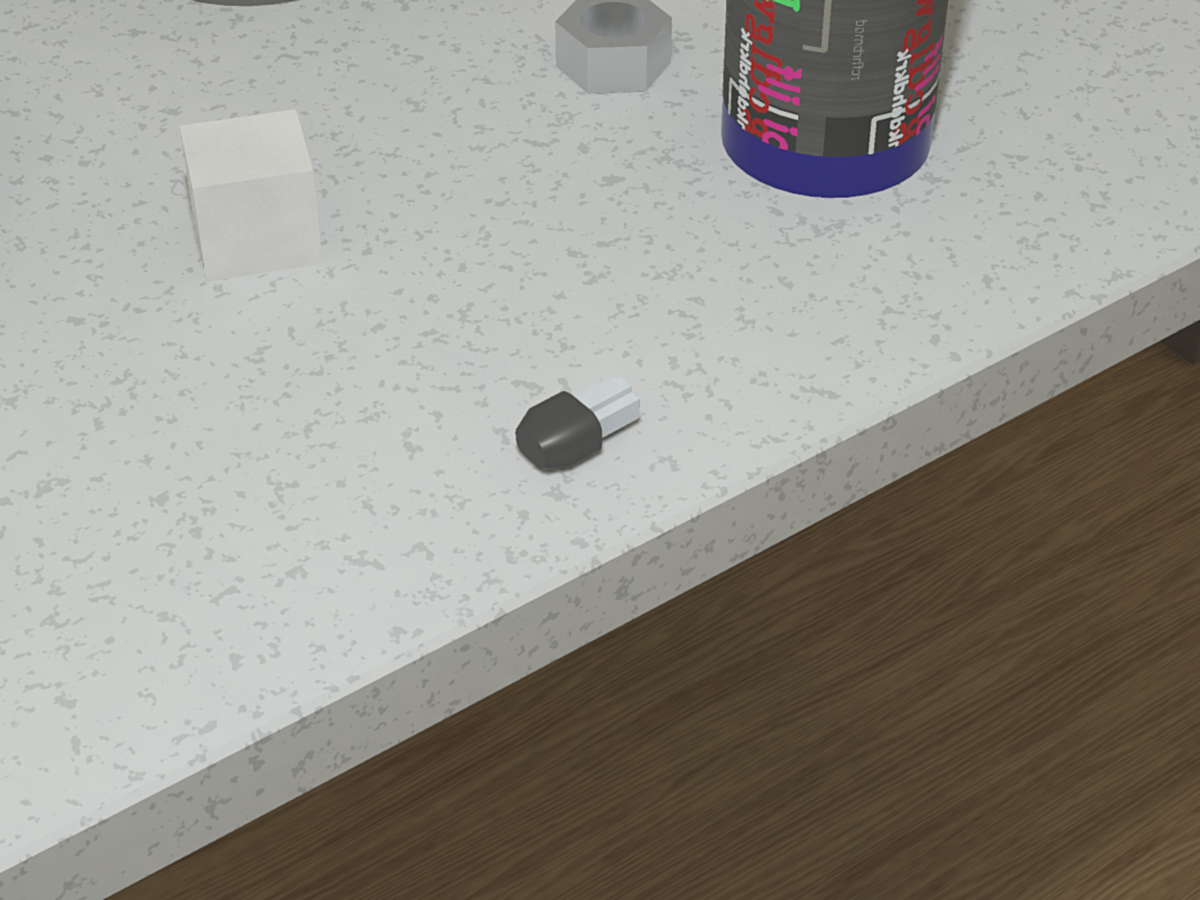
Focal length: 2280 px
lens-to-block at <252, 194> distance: 632 mm.
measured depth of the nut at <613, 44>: 708 mm.
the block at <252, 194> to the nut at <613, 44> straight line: 138 mm.
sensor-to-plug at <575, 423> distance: 584 mm.
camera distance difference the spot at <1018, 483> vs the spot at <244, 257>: 1209 mm.
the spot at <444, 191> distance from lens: 680 mm.
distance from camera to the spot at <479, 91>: 719 mm.
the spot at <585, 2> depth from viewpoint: 726 mm.
